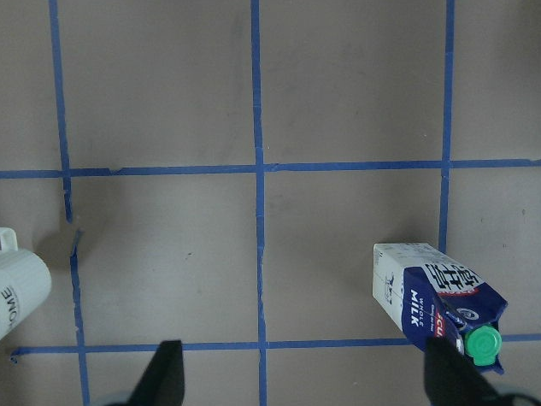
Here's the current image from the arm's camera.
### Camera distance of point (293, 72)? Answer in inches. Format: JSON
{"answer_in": 19.2}

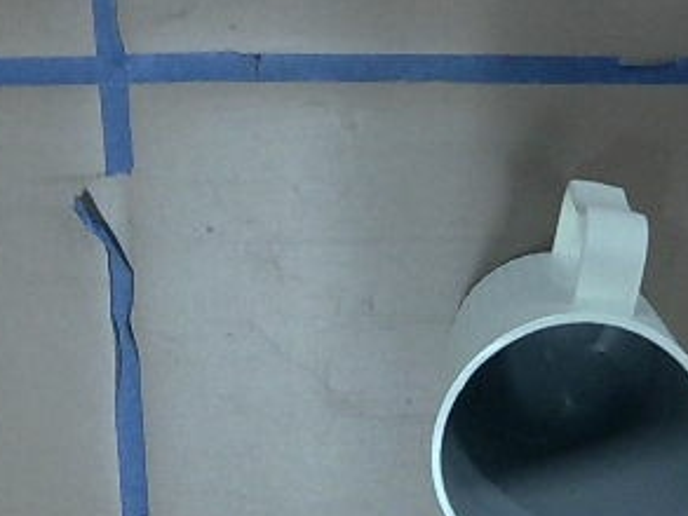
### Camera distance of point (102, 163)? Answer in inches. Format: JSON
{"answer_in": 15.5}

